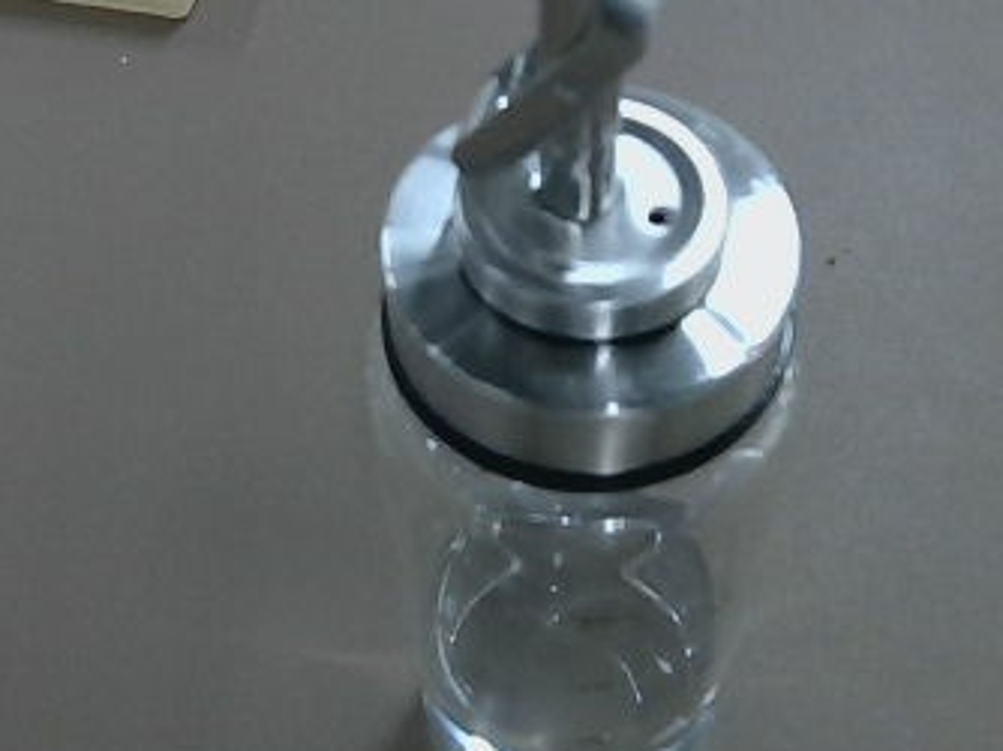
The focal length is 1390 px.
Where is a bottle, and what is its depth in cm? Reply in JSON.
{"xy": [593, 247], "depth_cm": 15.8}
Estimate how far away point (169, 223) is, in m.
0.372
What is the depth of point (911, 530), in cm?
32.6
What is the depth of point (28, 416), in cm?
34.1
